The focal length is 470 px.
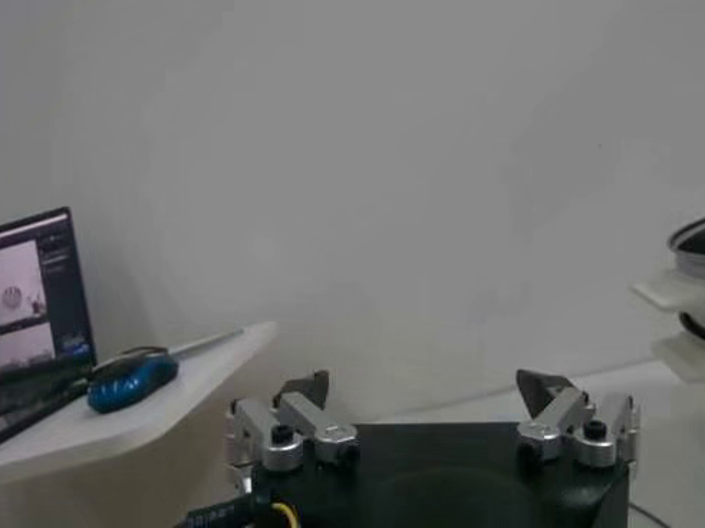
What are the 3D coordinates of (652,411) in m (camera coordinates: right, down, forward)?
(0.359, 0.176, 0.527)

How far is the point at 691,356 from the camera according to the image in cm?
35.8

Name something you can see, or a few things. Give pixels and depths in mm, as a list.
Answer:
- laptop [0, 310]: 737 mm

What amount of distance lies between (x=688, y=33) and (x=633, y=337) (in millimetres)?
423

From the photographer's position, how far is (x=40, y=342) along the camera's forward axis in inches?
28.24

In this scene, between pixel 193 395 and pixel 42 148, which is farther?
pixel 42 148

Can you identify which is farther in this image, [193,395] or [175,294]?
[175,294]

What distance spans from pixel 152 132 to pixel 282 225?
9.83 inches

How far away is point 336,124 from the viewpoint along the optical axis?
702 millimetres

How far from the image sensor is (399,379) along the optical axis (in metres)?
0.74

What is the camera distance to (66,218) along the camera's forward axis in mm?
732

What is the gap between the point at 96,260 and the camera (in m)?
0.82

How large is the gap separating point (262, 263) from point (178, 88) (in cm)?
29.3

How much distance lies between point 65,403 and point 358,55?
571mm

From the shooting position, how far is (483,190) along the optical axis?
671mm

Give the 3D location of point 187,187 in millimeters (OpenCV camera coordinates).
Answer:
(-256, -120, 768)

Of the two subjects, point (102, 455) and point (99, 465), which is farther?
point (99, 465)

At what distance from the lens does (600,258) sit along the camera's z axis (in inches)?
25.59
